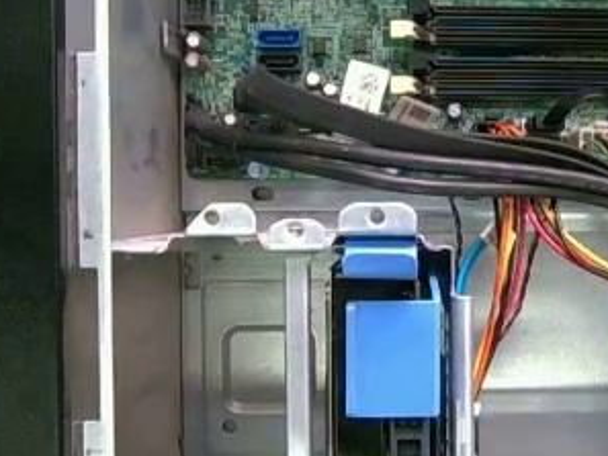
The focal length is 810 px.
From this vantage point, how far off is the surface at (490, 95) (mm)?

Somewhere near 306 millimeters.

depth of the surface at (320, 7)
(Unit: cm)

About 31.9 centimeters from the camera.

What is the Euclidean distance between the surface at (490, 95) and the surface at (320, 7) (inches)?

roughly 2.9 inches

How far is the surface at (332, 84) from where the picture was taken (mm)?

I'd say 311 millimeters.

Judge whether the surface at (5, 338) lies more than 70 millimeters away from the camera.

yes

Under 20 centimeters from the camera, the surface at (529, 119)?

no

